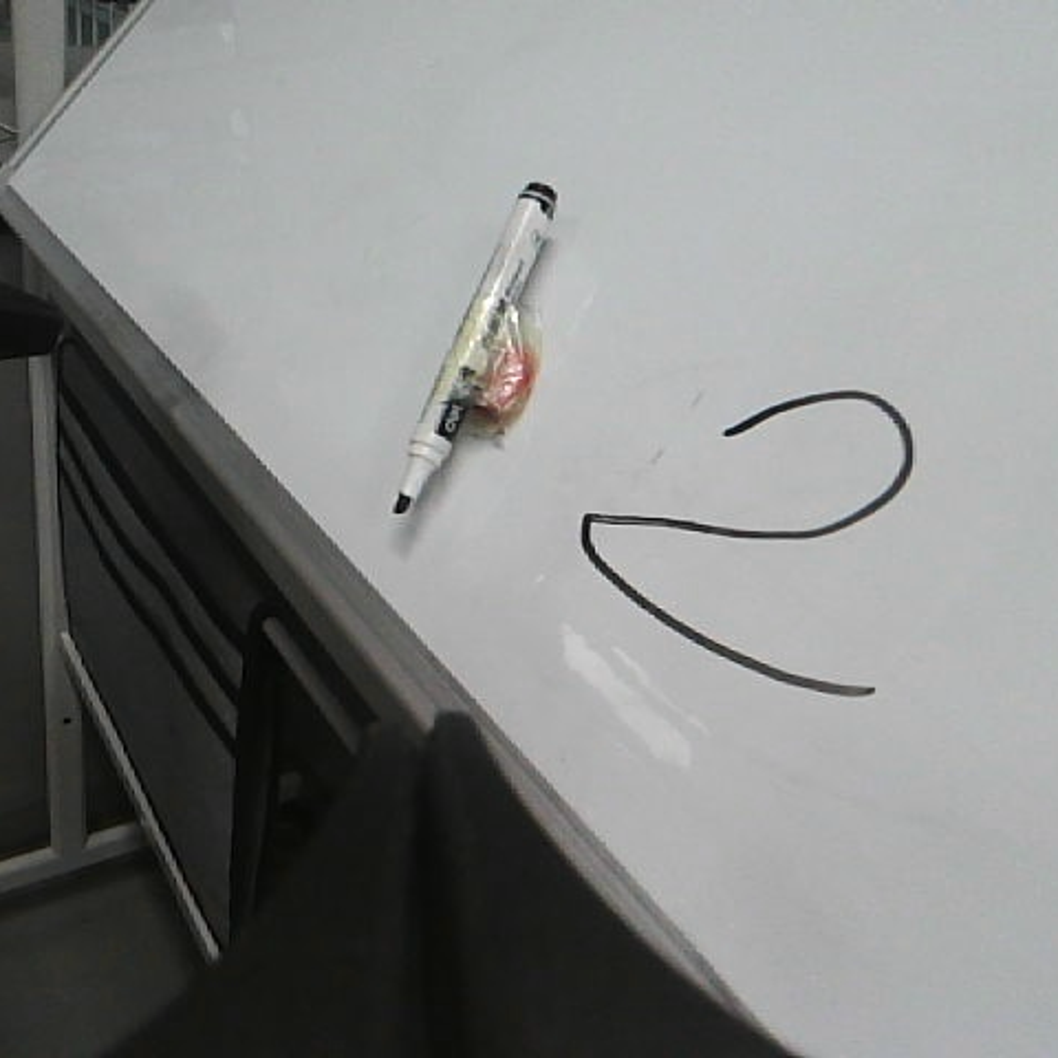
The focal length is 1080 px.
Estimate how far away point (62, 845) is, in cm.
126.8
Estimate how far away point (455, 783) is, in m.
0.096
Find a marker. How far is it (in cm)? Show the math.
Location: (463, 373)
Endpoints: (400, 512), (546, 186)
Apparent size = √((546 - 400)² + (512 - 186)²) = 357 px
Physical size ≈ 13.6 cm
Depth = focal length · physical size / apparent size = 1080 · 13.6 / 357 = 41.1 cm
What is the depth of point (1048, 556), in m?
0.264
